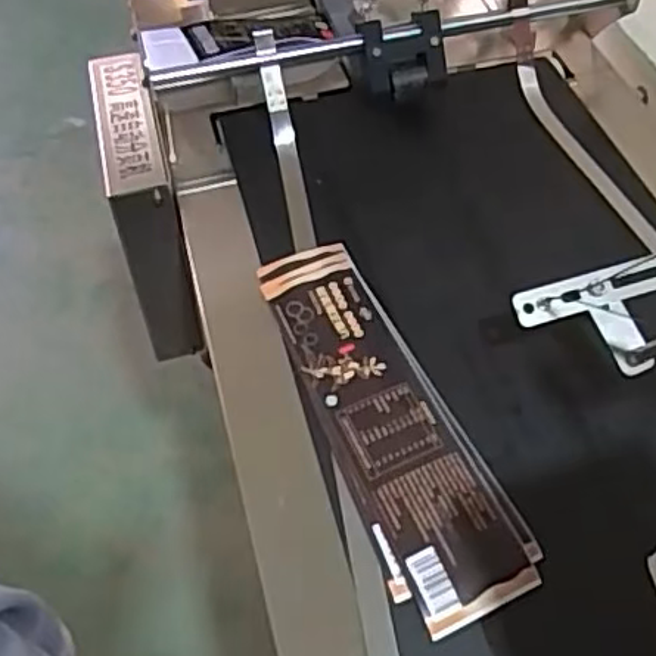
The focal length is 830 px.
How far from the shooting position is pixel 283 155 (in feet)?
2.00

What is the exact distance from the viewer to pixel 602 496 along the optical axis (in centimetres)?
47.3

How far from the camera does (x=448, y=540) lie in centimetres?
46.4

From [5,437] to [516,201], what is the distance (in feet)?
3.09

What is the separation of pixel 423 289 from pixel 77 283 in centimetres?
94.7

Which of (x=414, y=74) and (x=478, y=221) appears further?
(x=414, y=74)

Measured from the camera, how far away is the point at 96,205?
146.4 centimetres

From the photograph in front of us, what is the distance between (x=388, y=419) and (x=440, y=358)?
0.187ft

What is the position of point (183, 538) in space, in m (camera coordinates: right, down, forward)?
(-0.190, 0.272, 1.171)

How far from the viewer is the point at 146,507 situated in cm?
119.4

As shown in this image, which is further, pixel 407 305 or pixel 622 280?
pixel 407 305

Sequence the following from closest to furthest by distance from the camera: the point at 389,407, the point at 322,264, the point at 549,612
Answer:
the point at 549,612, the point at 389,407, the point at 322,264

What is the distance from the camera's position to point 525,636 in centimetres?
44.4

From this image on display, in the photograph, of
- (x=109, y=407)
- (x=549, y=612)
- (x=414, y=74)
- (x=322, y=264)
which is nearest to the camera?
(x=549, y=612)

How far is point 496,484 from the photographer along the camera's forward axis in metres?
0.48

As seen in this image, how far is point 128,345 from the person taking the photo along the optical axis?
131.6 cm

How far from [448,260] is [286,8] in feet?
1.24

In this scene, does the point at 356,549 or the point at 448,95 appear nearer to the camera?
the point at 356,549

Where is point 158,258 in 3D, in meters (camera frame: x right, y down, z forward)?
(-0.133, -0.057, 0.658)

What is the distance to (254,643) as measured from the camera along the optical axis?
1101 millimetres

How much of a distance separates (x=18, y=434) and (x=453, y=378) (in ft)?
2.98

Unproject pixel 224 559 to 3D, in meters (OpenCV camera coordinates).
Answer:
(-0.132, 0.293, 1.147)

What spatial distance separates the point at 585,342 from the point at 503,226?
0.324ft
